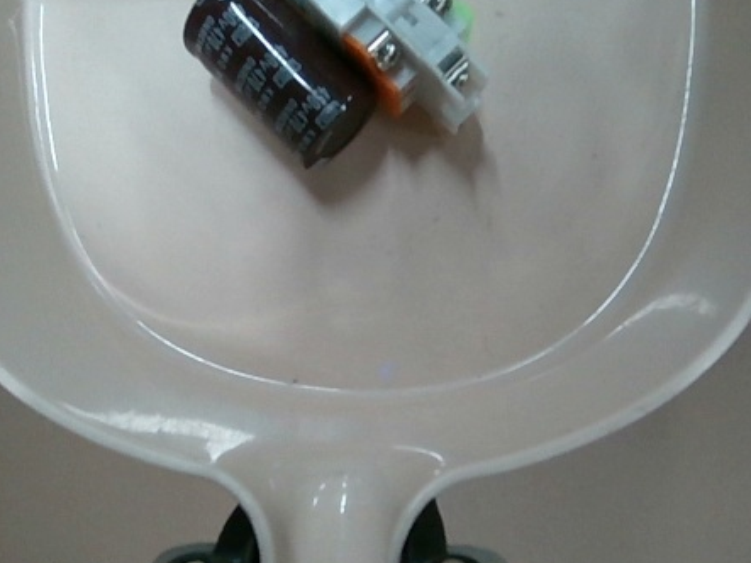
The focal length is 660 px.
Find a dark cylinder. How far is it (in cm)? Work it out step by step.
Position in the image: (248, 33)
Edges: (243, 99), (314, 29)
Apparent size = √((314 − 243)² + (99 − 29)²) = 100 px
Physical size ≈ 3.0 cm
Depth = focal length × physical size ÷ apparent size = 660 × 3.0 ÷ 100 = 19.8 cm
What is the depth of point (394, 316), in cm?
19.8
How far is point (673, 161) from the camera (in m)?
0.20
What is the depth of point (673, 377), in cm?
14.7
